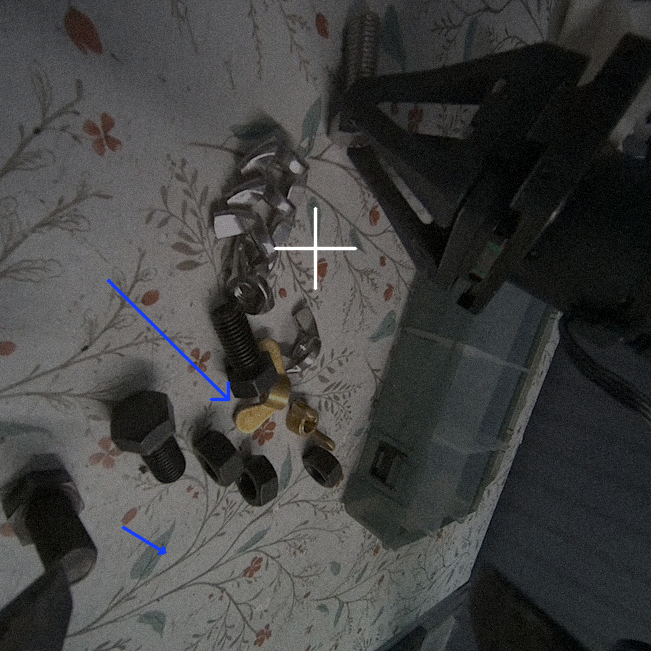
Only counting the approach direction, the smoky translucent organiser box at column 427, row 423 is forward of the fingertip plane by 17cm.
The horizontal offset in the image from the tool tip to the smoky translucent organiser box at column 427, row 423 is 11cm right.
